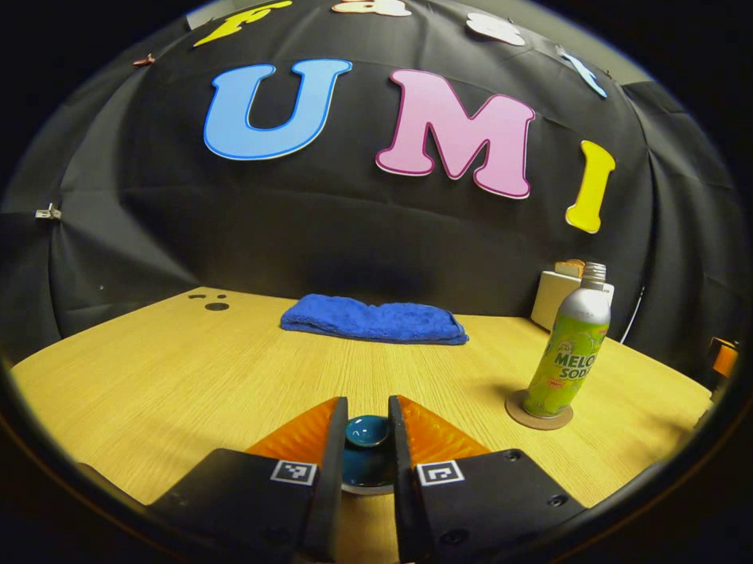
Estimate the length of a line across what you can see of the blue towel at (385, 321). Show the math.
True size ≈ 32.3 cm
Edges: (286, 312), (464, 329)
Size in pixels = sqrt((464 - 286)^2 + (329 - 312)^2) = 179 px
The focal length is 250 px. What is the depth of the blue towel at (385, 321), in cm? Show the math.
Depth = focal length * true size / size in pixels = 250 * 32.3 / 179 = 45.1 cm
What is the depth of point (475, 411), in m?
0.216
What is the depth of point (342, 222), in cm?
49.5
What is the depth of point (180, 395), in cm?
17.4
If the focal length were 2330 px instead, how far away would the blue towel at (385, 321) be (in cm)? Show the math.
Depth = focal length * true size / size in pixels = 2330 * 32.3 / 179 = 420.4 cm
